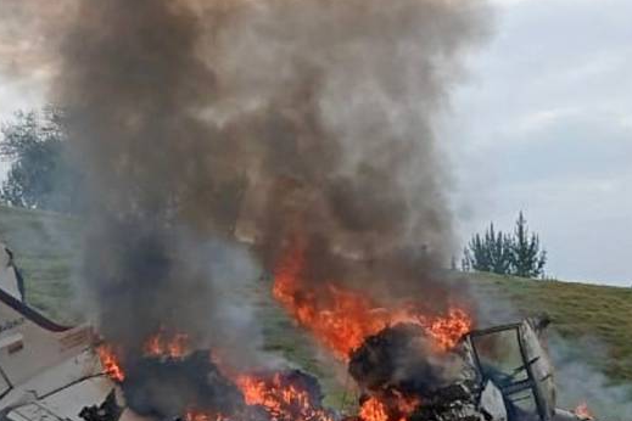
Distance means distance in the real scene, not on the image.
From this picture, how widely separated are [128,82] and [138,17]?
133 centimetres

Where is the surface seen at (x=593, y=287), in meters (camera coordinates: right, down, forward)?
(13.55, 3.78, 48.76)

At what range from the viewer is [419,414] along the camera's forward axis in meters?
17.5

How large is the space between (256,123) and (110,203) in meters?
3.49

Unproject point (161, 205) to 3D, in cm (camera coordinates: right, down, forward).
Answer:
(-321, -11, 2062)

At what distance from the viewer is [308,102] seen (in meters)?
21.3

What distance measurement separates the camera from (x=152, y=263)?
20.5 m

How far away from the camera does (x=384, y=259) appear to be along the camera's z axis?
20755 mm

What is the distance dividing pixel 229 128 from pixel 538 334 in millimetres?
7636

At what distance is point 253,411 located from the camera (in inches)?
770

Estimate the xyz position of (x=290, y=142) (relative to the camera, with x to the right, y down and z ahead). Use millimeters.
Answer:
(-541, -1418, 21069)

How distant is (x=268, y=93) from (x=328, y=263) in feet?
12.6

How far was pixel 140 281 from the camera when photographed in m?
20.3

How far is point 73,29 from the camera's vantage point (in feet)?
67.5

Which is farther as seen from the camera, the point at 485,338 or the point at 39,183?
the point at 39,183

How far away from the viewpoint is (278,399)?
2009cm

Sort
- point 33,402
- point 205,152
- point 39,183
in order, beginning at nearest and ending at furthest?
point 33,402, point 205,152, point 39,183

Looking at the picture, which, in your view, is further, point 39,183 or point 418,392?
point 39,183

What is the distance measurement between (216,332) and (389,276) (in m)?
3.85

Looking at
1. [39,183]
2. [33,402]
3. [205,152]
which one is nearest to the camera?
[33,402]

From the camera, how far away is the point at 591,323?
131ft

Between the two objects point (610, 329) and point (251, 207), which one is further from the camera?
point (610, 329)

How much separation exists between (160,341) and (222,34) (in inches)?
258
